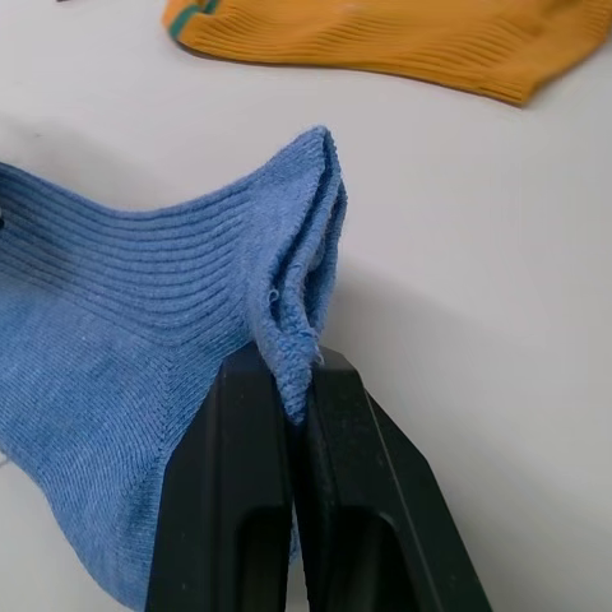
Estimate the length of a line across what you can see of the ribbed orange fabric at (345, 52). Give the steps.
True span: about 16.0 cm
Endpoints: (203, 52), (589, 52)
Span in pixels = 589 - 203 = 386 px
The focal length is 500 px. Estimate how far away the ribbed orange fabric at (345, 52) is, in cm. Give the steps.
Distance from the camera = focal length * true span / span in pixels = 500 * 16.0 / 386 = 20.7 cm
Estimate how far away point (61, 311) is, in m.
0.138
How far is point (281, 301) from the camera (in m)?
0.079
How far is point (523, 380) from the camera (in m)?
0.122
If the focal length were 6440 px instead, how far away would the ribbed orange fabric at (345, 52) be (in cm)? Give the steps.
Distance from the camera = focal length * true span / span in pixels = 6440 * 16.0 / 386 = 266.9 cm
